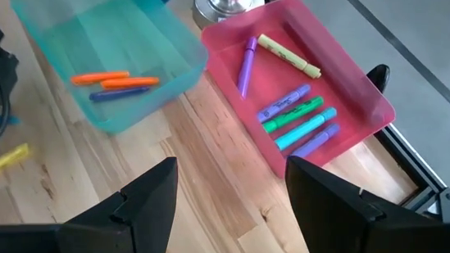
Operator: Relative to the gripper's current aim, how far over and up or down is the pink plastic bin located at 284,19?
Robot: right by 4.7 inches, then up by 2.4 inches
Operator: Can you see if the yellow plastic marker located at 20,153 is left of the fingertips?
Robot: yes
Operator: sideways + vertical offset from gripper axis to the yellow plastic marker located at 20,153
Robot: left by 10.6 inches, then down by 4.4 inches
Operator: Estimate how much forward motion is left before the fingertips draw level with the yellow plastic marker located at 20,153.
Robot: around 8.8 inches
